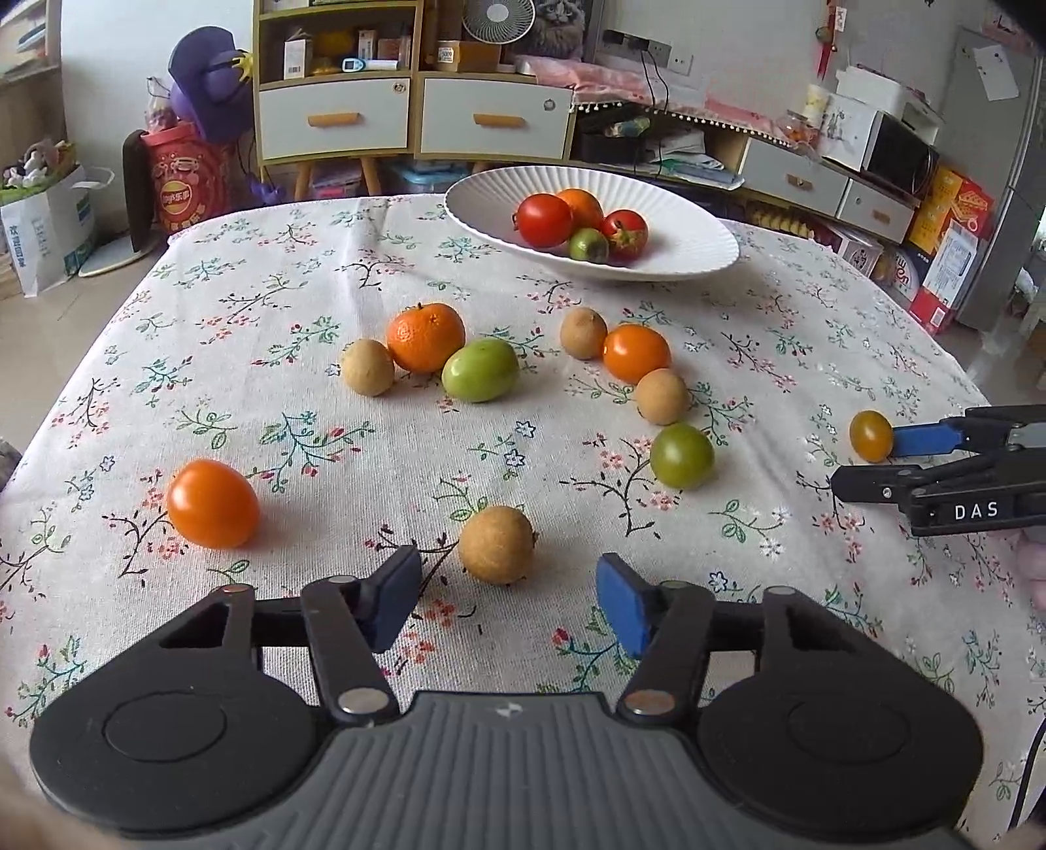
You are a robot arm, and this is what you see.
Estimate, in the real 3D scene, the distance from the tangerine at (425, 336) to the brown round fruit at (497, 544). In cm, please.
10.8
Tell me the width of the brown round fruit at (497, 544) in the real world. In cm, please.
2.5
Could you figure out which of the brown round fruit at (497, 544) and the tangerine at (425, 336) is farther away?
tangerine
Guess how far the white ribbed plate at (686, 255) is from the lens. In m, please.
0.312
